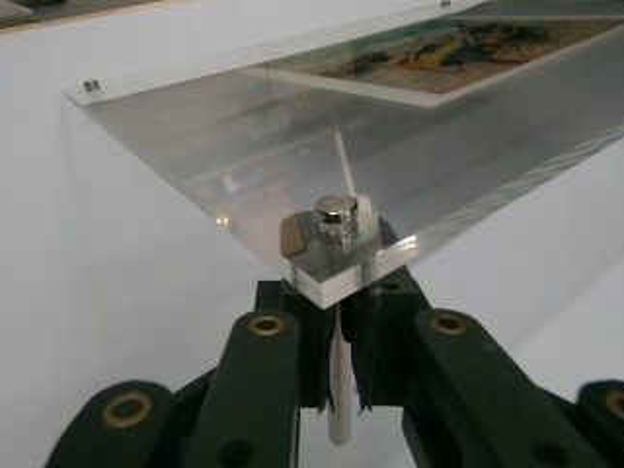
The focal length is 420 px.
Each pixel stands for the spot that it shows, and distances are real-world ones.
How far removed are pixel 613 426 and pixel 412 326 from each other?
0.030 metres

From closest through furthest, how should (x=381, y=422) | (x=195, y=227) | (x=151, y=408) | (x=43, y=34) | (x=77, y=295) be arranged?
(x=151, y=408) < (x=381, y=422) < (x=77, y=295) < (x=195, y=227) < (x=43, y=34)

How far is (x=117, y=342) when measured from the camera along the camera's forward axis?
5.70 inches

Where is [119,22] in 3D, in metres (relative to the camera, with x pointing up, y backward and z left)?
(0.162, -0.311, 0.147)

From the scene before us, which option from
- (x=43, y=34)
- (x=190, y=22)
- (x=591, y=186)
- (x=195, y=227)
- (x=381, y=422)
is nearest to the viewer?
(x=381, y=422)

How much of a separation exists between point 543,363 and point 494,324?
0.021 metres

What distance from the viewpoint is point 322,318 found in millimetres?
83

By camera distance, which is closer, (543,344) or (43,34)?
(543,344)

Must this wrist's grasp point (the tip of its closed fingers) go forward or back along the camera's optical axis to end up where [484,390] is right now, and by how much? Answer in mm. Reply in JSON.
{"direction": "back", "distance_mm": 56}

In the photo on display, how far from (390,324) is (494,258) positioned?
0.131 meters

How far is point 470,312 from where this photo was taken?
17.1cm

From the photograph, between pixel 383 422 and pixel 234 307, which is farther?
pixel 234 307

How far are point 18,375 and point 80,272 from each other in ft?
0.142

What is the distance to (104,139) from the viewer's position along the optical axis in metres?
0.218

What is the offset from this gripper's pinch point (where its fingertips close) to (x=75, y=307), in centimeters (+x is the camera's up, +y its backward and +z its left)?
(-2.1, -3.9, 9.2)

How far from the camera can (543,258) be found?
195 mm

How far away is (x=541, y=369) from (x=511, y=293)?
0.033m

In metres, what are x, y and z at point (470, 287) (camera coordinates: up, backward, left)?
(-0.022, -0.180, -0.066)

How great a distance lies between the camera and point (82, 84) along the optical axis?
0.812 feet

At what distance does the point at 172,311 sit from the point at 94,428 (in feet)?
0.347

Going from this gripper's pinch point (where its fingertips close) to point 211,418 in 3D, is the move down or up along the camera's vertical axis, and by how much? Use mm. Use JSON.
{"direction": "down", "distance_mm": 17}

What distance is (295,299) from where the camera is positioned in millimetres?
83

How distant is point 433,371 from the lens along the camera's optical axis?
6.5 centimetres

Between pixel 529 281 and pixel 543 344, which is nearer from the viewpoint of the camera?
pixel 543 344

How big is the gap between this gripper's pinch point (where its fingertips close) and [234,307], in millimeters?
62

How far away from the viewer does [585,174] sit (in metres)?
0.243

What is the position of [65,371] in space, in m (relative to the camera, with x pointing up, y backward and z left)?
(-0.046, -0.136, 0.083)
